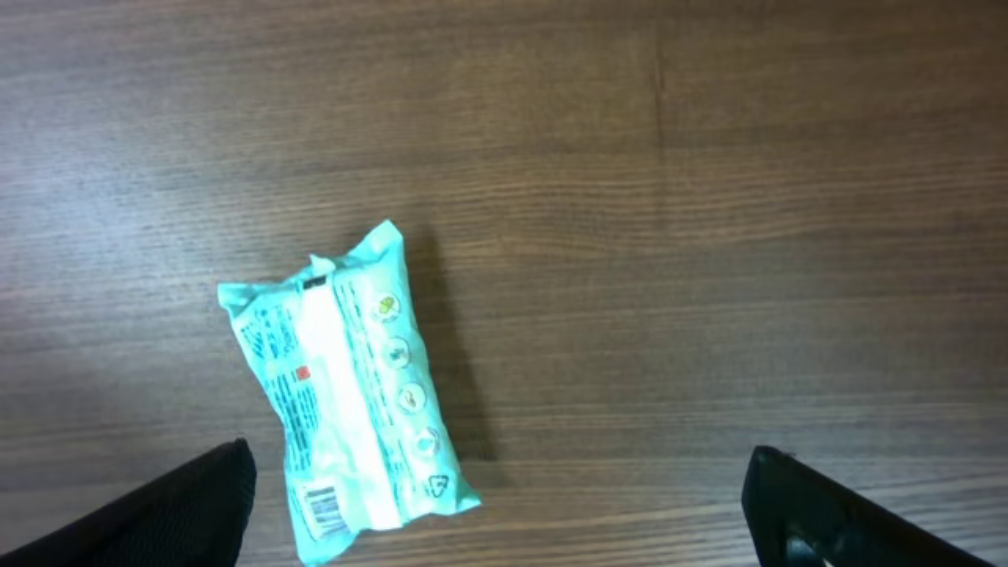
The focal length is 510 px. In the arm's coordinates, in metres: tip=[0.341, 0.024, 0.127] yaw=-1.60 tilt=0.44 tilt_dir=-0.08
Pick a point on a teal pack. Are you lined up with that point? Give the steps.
Teal pack: pixel (323, 325)
Where the gripper would land: (493, 361)
Gap right in the picture ≈ -0.068 m
Gap up in the picture ≈ 0.018 m
Picture right, in the arm's axes = (cos(yaw), sin(yaw)) = (cos(-1.60), sin(-1.60)) = (-0.029, -1.000)
Picture up, in the arm's axes = (-sin(yaw), cos(yaw)) = (1.000, -0.029)
Move = gap right × picture right + gap up × picture up = -0.068 × (-0.029, -1.000) + 0.018 × (1.000, -0.029) = (0.020, 0.067) m
Goal = tip + move = (0.341, 0.024) + (0.020, 0.067) = (0.361, 0.091) m
Distance to move = √(0.020² + 0.067²) = 0.070 m
Lined up (within 0.02 m)? 0.070 ≥ 0.02, so no
